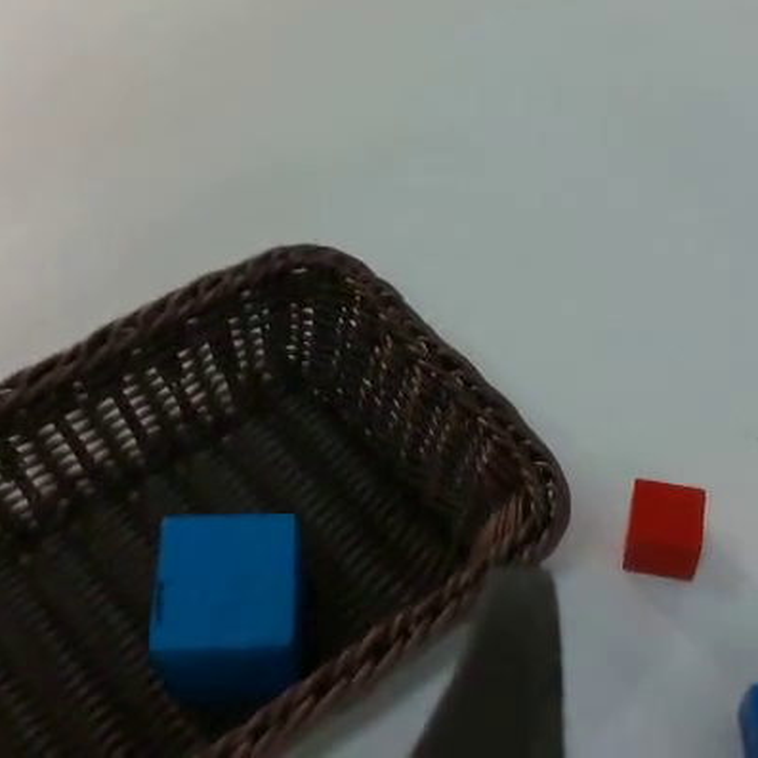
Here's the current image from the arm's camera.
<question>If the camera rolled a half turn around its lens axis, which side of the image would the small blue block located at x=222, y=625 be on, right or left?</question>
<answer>Right</answer>
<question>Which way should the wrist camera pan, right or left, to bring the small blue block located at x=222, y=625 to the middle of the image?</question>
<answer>Left</answer>
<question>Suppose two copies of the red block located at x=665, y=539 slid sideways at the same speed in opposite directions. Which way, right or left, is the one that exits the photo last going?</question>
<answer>Left</answer>
